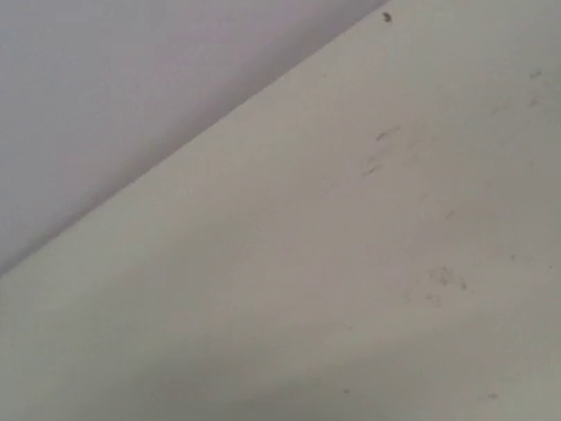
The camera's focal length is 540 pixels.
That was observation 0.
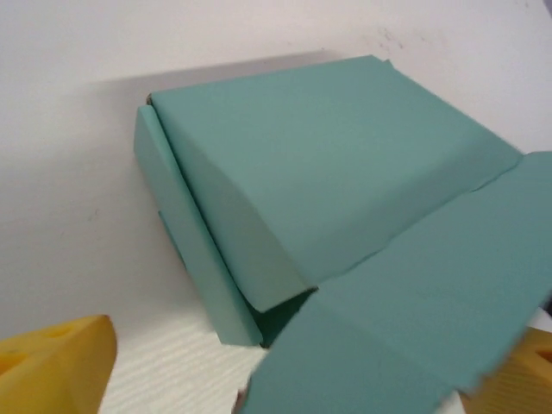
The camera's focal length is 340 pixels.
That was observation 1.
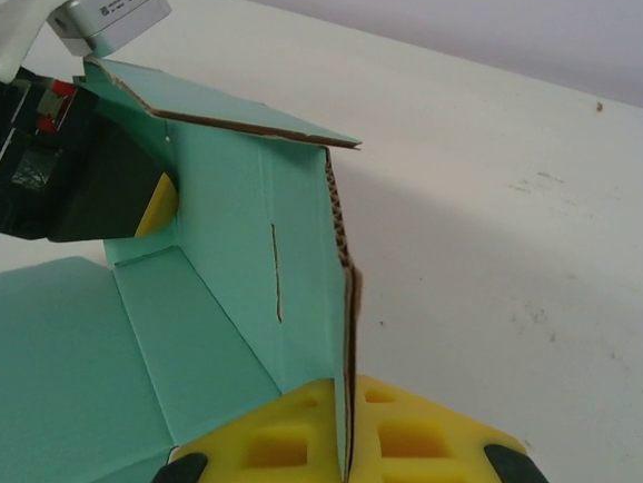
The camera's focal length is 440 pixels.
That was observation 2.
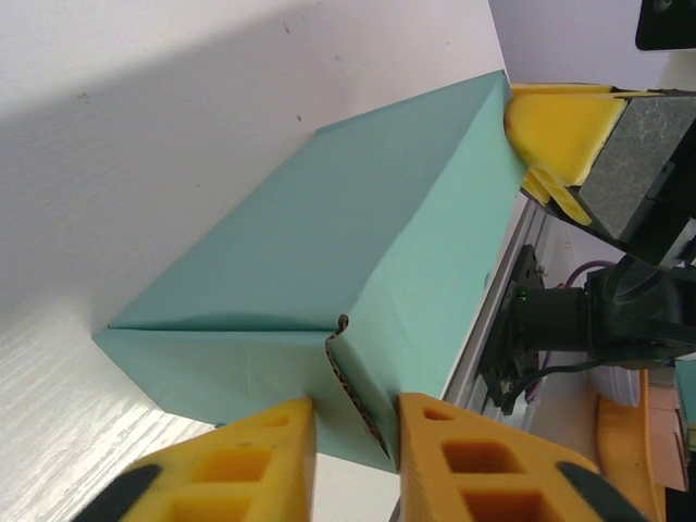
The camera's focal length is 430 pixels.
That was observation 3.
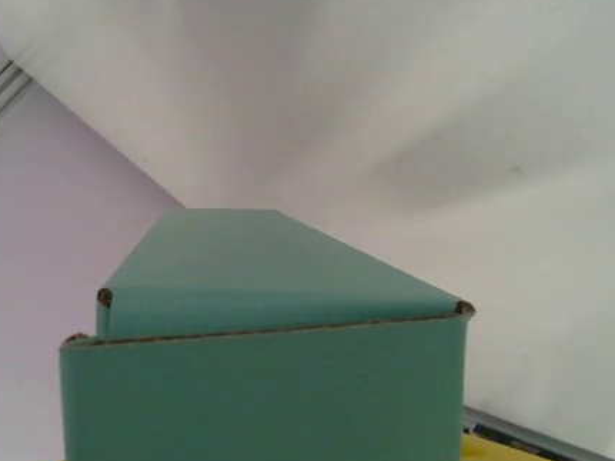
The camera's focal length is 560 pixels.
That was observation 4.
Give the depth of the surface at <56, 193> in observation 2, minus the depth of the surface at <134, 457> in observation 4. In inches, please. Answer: 5
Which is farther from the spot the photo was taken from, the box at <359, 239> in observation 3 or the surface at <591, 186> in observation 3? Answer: surface at <591, 186> in observation 3
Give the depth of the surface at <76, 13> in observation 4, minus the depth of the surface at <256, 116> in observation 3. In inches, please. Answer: 7
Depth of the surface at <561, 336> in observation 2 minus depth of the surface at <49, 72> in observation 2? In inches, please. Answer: -6
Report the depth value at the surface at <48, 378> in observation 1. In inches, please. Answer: 3
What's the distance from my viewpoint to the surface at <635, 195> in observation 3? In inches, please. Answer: 6
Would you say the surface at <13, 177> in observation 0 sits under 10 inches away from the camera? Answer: No.
